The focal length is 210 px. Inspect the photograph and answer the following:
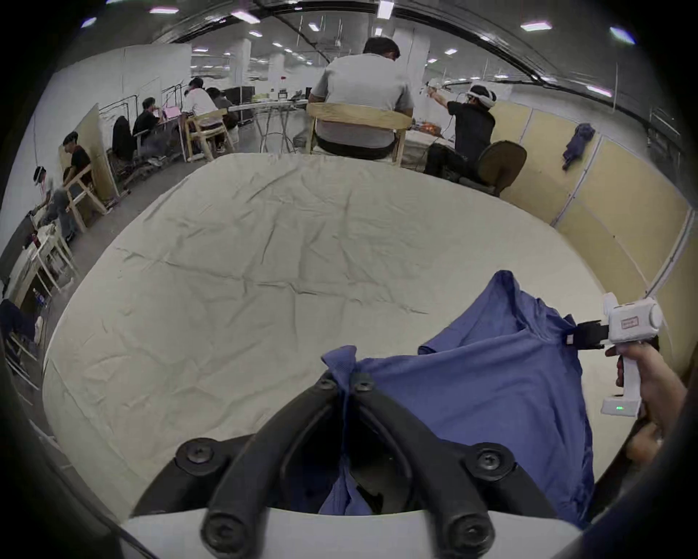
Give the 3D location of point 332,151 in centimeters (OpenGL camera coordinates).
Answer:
(-9.0, 66.9, -94.2)

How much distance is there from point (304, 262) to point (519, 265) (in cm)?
54.9

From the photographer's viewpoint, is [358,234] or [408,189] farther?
[408,189]

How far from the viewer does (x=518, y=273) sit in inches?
16.28

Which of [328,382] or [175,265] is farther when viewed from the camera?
[175,265]

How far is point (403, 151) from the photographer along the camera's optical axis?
1538 millimetres

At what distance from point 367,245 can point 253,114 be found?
283.72 inches

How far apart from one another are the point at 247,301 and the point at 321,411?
0.798ft

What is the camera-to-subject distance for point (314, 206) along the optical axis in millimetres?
456

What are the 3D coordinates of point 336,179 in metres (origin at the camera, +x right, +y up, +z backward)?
(-0.040, 0.309, -0.585)

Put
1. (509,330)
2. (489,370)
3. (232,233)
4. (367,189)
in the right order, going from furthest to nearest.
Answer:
(367,189) → (232,233) → (509,330) → (489,370)

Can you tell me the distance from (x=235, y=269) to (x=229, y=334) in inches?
4.60

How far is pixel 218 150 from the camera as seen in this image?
2.31m

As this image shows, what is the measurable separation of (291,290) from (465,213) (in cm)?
58.2

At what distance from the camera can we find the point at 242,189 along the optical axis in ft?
1.61

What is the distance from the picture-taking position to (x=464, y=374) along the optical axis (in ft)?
0.71

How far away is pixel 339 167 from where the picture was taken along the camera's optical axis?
2.183 feet

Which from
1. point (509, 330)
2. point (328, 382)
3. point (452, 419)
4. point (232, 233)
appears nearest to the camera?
point (328, 382)

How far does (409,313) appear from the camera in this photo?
29.7 centimetres

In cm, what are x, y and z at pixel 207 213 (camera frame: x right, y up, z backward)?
(-34.0, 16.0, -40.3)

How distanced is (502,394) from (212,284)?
17.95 inches

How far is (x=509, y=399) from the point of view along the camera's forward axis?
0.19 m

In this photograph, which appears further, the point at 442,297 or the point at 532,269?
the point at 532,269
